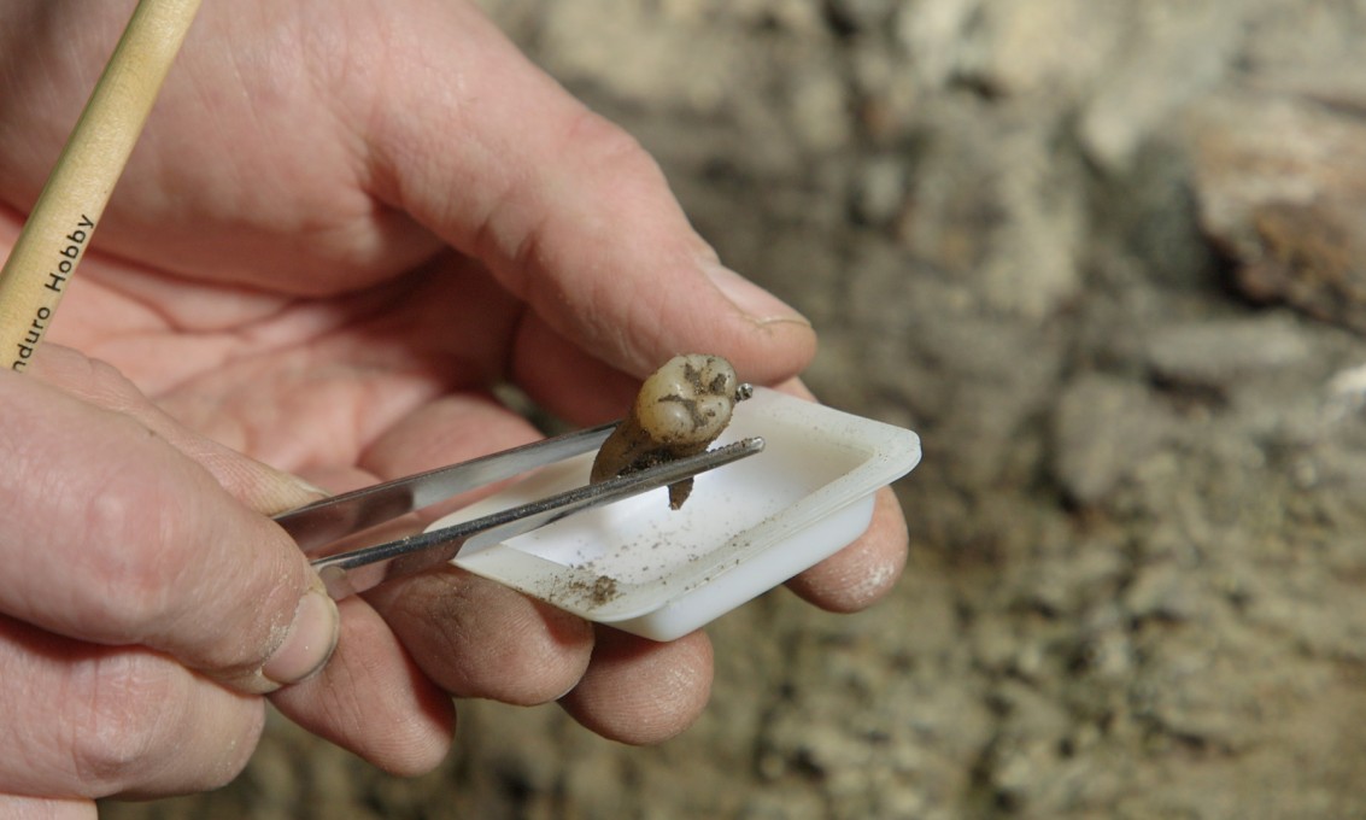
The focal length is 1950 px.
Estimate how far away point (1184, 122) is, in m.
0.292
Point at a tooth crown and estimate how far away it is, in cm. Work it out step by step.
Pixel: (673, 419)
Opposite edges: (592, 480), (730, 362)
Apparent size = sqrt((730 - 592)**2 + (480 - 362)**2) = 182 px
True size ~ 2.0 cm
Distance = focal length * true size / apparent size = 1950 * 2.0 / 182 = 21.4 cm
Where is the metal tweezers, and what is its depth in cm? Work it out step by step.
Pixel: (475, 529)
Opposite edges: (299, 545), (762, 439)
Apparent size = sqrt((762 - 299)**2 + (545 - 439)**2) = 475 px
True size ~ 5.2 cm
Distance = focal length * true size / apparent size = 1950 * 5.2 / 475 = 21.3 cm
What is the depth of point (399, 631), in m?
0.225
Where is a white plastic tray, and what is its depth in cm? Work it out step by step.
Pixel: (710, 528)
Opposite edges: (456, 564), (920, 450)
Apparent size = sqrt((920 - 456)**2 + (564 - 450)**2) = 478 px
True size ~ 5.4 cm
Distance = focal length * true size / apparent size = 1950 * 5.4 / 478 = 22.0 cm
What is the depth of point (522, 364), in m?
0.277
